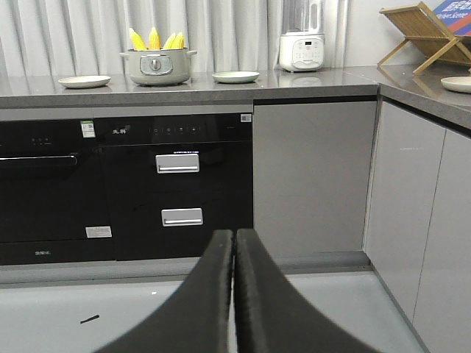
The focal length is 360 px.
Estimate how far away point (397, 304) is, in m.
1.30
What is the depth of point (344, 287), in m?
1.49
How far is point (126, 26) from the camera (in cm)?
178.7
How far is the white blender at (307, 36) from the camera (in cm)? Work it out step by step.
Real size ~ 19.5 cm
Opposite edges: (281, 36), (324, 36)
Apparent size = 324 - 281 = 43 px
Depth = focal length * real size / apparent size = 360 * 19.5 / 43 = 163.3 cm
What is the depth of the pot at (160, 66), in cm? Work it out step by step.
Real size ~ 23.4 cm
Opposite edges: (129, 68), (190, 65)
Apparent size = sqrt((190 - 129)**2 + (68 - 65)**2) = 61 px
Depth = focal length * real size / apparent size = 360 * 23.4 / 61 = 138.1 cm
